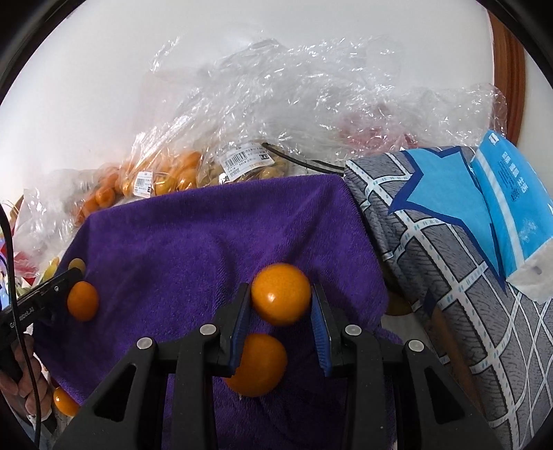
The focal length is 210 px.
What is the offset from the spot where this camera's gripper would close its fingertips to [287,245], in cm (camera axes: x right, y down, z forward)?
(0.4, -2.9, 1.9)

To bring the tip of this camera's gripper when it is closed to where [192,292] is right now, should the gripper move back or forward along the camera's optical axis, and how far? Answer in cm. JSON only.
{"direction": "forward", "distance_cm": 2.0}

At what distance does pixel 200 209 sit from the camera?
0.626 ft

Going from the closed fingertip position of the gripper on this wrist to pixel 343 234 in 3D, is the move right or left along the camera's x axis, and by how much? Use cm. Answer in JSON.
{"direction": "right", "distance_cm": 4.0}

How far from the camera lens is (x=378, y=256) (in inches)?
5.63

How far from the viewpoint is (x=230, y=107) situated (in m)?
0.242

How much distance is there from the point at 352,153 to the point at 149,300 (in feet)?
0.778

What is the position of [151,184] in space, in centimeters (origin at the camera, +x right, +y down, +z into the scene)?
(-17.7, -7.0, 24.8)

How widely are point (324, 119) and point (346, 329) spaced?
23.8 cm

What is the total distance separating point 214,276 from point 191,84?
11.06 inches

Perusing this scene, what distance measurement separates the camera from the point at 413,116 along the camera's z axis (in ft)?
0.715

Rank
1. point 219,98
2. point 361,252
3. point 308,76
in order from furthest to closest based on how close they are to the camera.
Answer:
point 219,98
point 308,76
point 361,252

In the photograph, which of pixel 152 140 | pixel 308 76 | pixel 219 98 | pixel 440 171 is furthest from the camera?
pixel 152 140

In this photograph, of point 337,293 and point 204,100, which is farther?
point 204,100

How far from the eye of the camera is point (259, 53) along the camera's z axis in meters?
0.212

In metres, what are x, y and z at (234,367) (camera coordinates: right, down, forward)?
(-0.017, 0.047, 0.065)

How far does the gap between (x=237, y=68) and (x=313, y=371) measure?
338 mm

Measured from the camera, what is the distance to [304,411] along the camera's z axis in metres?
0.083

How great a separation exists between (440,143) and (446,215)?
0.175 metres

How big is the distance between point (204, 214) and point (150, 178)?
0.139 meters

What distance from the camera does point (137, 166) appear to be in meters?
0.269

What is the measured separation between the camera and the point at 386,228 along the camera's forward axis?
127mm

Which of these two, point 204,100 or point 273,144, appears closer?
point 273,144

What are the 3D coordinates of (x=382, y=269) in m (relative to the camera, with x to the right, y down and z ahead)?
(0.073, 0.024, 0.139)

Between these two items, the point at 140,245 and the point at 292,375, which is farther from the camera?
the point at 140,245

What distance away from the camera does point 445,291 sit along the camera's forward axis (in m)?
0.081

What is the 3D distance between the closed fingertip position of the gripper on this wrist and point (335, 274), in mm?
36
